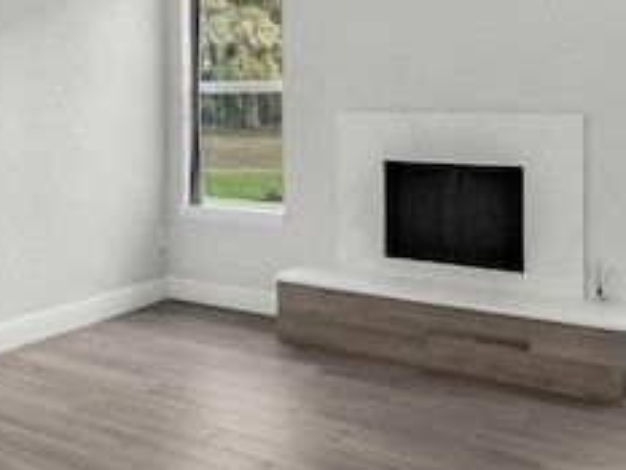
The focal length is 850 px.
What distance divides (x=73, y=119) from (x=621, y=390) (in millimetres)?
3164

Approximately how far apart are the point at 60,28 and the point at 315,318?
2234 millimetres

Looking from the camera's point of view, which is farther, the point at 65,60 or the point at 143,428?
the point at 65,60

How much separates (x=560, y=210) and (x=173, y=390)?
7.12ft

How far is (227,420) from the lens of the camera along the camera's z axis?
12.5 feet

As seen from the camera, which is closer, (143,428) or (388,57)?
(143,428)

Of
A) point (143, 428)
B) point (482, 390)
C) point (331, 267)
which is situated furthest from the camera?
point (331, 267)

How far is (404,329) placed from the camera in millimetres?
4739

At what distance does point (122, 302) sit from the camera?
5.53 metres

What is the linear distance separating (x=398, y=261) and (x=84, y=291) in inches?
74.1

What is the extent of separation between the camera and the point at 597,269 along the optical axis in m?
4.71

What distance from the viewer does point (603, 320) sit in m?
4.38

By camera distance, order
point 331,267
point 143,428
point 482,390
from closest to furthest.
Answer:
point 143,428, point 482,390, point 331,267

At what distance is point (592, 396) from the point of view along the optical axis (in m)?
4.36

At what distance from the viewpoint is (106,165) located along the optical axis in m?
5.31

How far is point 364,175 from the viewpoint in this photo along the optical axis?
5.16 m

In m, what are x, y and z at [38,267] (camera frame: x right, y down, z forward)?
(-1.59, 0.20, 4.81)

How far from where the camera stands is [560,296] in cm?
477

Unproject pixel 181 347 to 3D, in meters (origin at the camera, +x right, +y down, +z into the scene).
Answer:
(-0.75, 0.62, 4.83)

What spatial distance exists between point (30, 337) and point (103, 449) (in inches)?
62.1

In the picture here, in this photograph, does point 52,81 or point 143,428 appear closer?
point 143,428

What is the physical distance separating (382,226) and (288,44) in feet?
4.14

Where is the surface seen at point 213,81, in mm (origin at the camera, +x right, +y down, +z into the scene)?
(-684, -1046, 5766)
